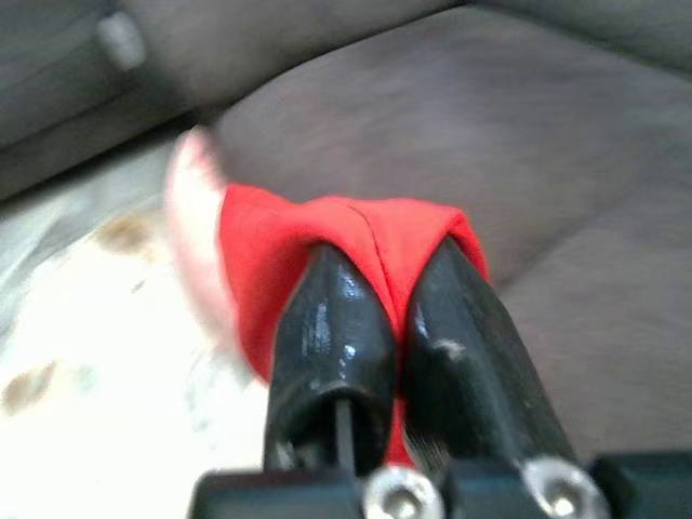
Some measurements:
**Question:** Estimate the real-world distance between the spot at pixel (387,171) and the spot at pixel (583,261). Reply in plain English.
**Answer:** The estimated distance from the spot at pixel (583,261) to the spot at pixel (387,171) is 22.2 cm.

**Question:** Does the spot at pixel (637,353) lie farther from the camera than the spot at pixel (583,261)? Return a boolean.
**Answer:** false

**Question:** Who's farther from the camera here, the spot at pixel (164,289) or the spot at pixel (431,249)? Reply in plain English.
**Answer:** Between the spot at pixel (164,289) and the spot at pixel (431,249), the object deeper in the scene is the spot at pixel (164,289).

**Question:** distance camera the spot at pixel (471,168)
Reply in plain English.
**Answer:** The z-distance from the camera to the spot at pixel (471,168) is 47.3 cm.

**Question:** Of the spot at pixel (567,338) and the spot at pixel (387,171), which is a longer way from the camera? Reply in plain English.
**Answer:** Given the spot at pixel (567,338) and the spot at pixel (387,171), the farther one from the lens is the spot at pixel (387,171).

